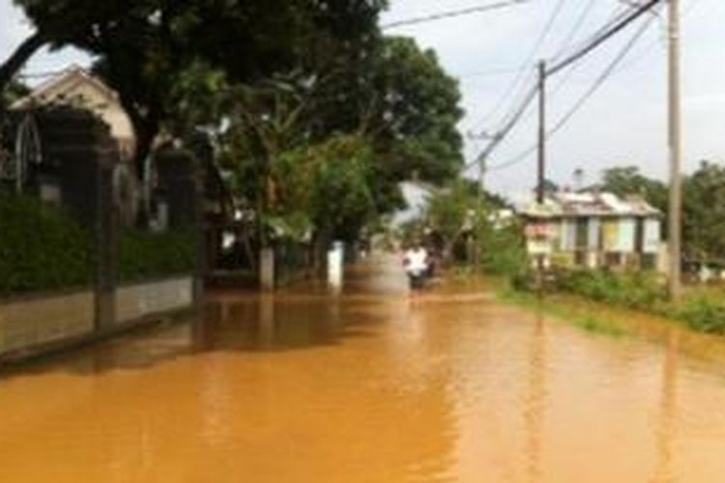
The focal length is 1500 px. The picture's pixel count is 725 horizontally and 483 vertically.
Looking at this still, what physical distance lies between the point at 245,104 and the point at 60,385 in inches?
1117

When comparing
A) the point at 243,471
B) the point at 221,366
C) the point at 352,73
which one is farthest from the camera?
the point at 352,73

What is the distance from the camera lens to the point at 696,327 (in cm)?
2797

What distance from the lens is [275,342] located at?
81.6 ft

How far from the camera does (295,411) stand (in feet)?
50.0

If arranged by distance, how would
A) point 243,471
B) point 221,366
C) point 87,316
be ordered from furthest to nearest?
point 87,316
point 221,366
point 243,471

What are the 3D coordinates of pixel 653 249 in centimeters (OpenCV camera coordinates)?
(1236, 35, 6362)

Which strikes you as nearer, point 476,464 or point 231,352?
point 476,464

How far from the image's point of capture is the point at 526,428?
1395 cm

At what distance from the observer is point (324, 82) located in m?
58.2

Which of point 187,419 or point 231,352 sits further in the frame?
point 231,352

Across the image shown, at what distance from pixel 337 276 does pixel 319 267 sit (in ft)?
12.4

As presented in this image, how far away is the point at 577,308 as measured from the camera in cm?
3628

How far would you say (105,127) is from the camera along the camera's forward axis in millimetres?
25812

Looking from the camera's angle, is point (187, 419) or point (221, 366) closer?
point (187, 419)

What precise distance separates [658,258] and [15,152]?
39.8 metres

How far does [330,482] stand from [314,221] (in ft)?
135

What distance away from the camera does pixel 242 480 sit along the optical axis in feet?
36.1

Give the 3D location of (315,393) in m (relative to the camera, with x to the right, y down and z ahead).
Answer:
(-0.53, 1.72, 16.92)

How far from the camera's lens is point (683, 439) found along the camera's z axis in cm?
1335

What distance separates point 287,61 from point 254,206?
873 inches

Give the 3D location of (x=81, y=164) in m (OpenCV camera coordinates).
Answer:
(-4.72, -1.29, 25.25)

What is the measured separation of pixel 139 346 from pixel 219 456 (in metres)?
12.2
